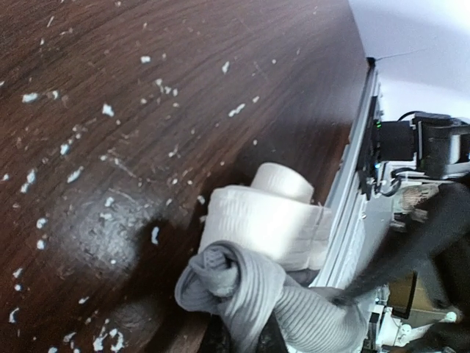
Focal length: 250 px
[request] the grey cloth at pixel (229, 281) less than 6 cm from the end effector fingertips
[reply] yes
